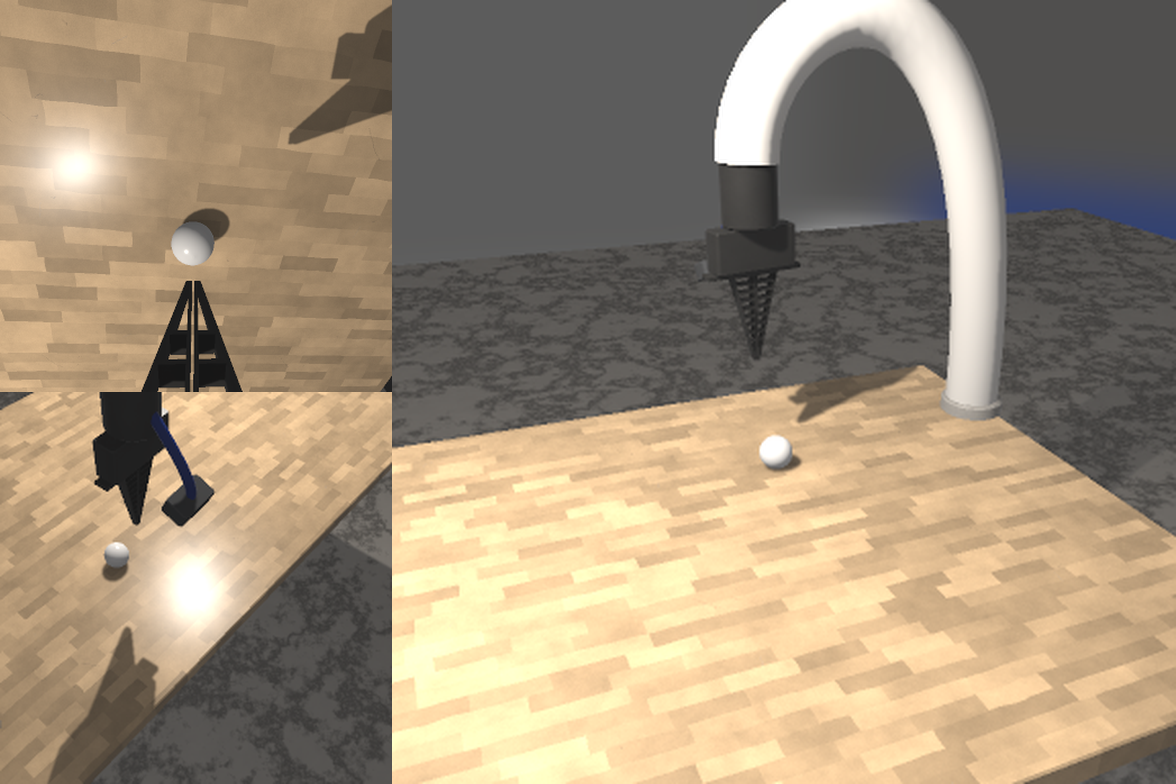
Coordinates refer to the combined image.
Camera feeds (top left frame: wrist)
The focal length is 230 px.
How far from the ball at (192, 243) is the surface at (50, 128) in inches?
Just about 6.3 in.
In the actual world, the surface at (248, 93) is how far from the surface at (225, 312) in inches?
Estimated: 10.5 in.
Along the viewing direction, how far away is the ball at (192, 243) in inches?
Depth: 8.5 in.
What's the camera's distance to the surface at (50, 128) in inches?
8.2 in, roughly.
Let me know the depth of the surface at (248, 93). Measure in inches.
7.8 in or so.
